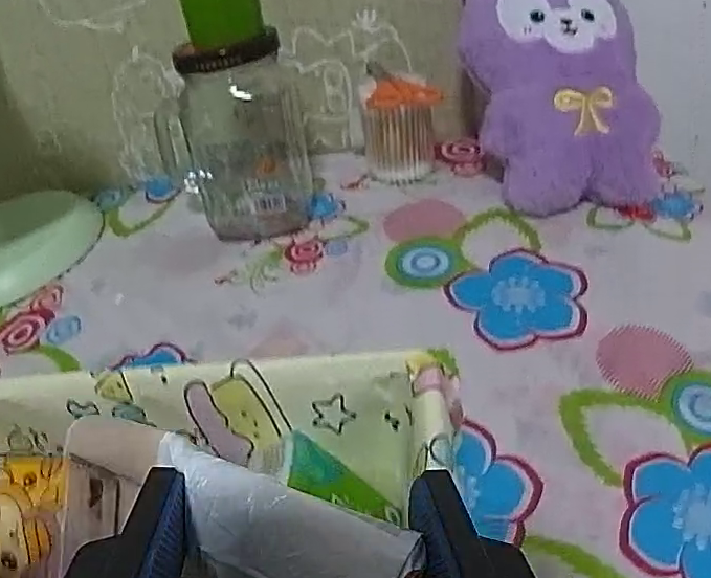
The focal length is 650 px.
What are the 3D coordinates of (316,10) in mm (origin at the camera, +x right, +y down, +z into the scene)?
(-29, -233, 506)

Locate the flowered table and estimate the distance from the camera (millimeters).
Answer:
(703, 339), 320 millimeters

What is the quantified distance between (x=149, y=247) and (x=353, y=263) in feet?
0.545

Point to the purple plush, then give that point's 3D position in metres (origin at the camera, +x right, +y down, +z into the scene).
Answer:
(565,88), at (0.146, -0.138, 0.413)

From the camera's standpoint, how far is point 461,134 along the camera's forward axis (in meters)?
0.568

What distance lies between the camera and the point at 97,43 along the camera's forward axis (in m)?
0.510

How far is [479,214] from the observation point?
0.451m

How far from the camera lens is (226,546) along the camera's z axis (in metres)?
0.107

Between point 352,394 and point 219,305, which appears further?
point 219,305

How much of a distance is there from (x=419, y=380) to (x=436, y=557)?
0.308 ft

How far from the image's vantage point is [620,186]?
425 mm

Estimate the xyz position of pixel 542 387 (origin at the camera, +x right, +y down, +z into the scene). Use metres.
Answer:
(0.094, 0.048, 0.309)

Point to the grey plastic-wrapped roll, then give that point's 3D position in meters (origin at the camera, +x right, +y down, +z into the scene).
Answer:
[304,561], at (-0.008, 0.046, 0.101)

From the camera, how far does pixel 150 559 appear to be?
8.7 cm

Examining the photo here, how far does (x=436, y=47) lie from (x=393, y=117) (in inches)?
4.09

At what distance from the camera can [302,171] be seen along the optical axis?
453 millimetres

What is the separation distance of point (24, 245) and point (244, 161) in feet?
0.665

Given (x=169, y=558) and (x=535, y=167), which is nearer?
(x=169, y=558)

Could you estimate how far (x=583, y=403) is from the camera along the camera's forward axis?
11.71 inches

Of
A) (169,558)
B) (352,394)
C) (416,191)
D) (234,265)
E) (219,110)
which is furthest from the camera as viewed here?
(416,191)
